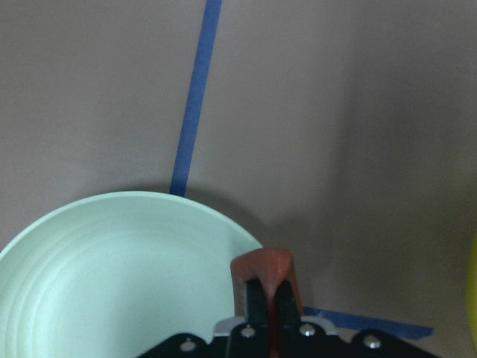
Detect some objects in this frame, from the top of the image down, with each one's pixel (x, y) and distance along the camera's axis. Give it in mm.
1. blue tape strip: [193, 108], 230 mm
2. light green plate: [117, 274], 229 mm
3. blue tape strip: [359, 323], 241 mm

